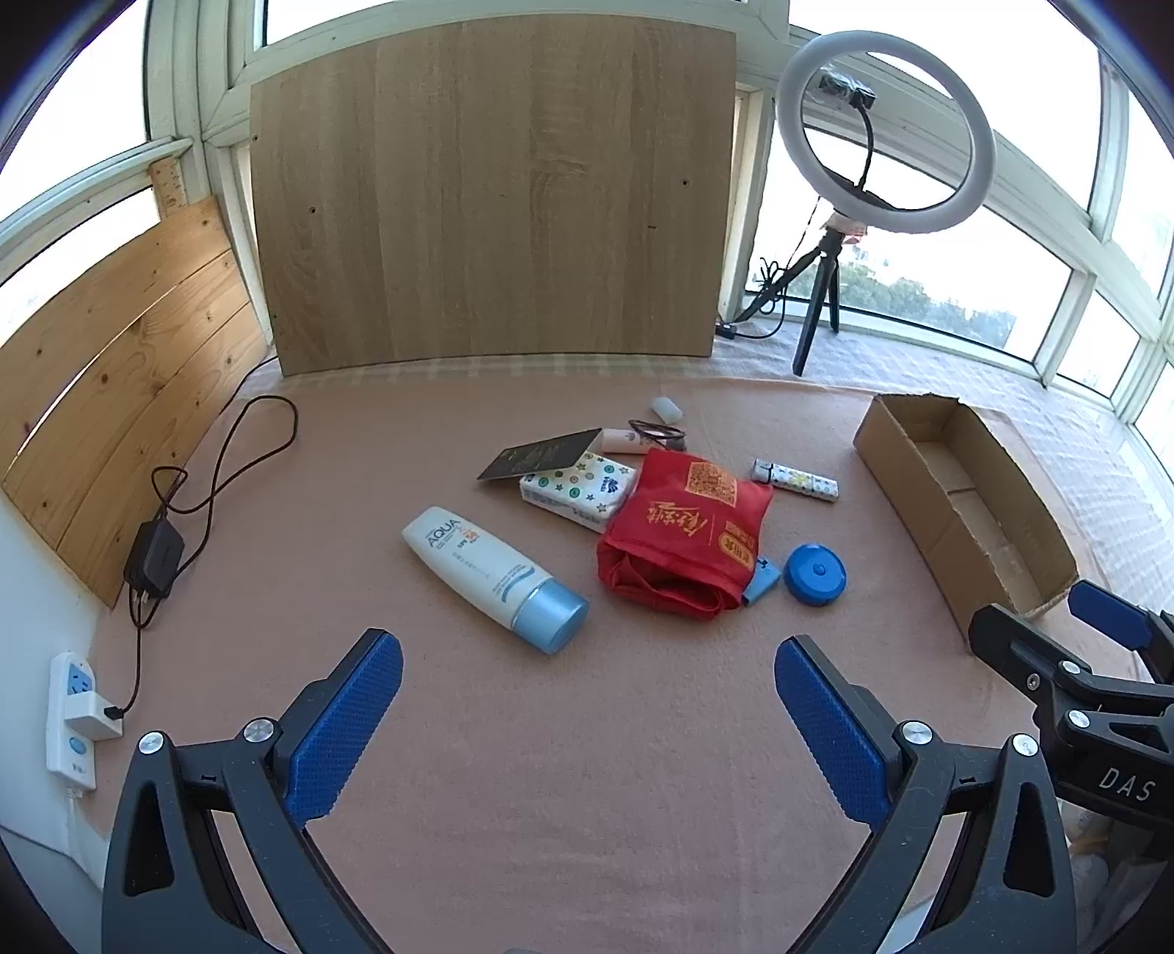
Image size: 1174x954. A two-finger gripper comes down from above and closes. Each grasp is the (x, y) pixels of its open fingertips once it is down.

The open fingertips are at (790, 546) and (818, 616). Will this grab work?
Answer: Yes

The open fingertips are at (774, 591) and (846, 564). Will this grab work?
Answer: Yes

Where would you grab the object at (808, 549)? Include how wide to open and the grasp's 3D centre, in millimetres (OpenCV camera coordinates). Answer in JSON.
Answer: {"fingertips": [[778, 550], [847, 606]], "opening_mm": 71, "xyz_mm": [171, 59, 312]}

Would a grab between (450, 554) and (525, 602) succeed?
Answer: No

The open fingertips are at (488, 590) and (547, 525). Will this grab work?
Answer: No

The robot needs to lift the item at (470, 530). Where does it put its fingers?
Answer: [[452, 611], [517, 545]]

